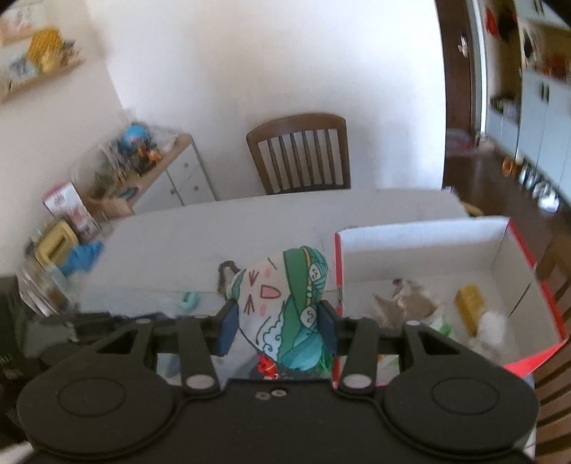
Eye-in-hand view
How far is the sideboard at column 164, row 178 from where the picture was taken? 106.7 cm.
Tell me the distance between the camera and the point at column 68, row 252. 71.2 cm.
Tell which is farther away: the point at column 395, row 177 or the point at column 471, row 332. The point at column 395, row 177.
Compute the depth of the point at column 434, row 67 in camera coordinates. 85.8 cm.
Okay, the point at column 371, row 29 versus the point at column 168, row 301: which one's closer to the camera? The point at column 168, row 301.
What's the depth of the point at column 368, row 281 in this frame? 41.7 cm.
How far apart, point to point, are the point at column 434, row 67 and the sideboard at column 164, row 178? 133.4 cm.
Please give distance of the point at column 395, row 177 from the point at column 368, row 281. 108.7 cm.
